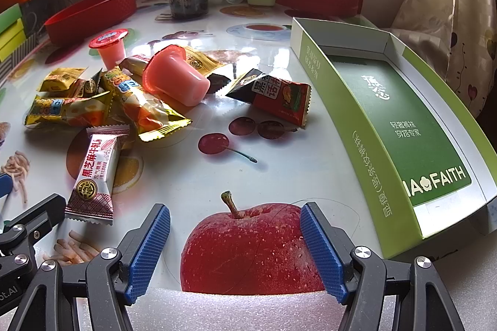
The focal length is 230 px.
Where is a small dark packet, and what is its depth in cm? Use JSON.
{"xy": [277, 98], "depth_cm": 16.1}
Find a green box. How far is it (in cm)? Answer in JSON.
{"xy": [400, 122], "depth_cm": 16.4}
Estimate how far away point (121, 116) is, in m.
0.165
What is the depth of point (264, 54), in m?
0.234
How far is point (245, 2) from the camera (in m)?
0.386
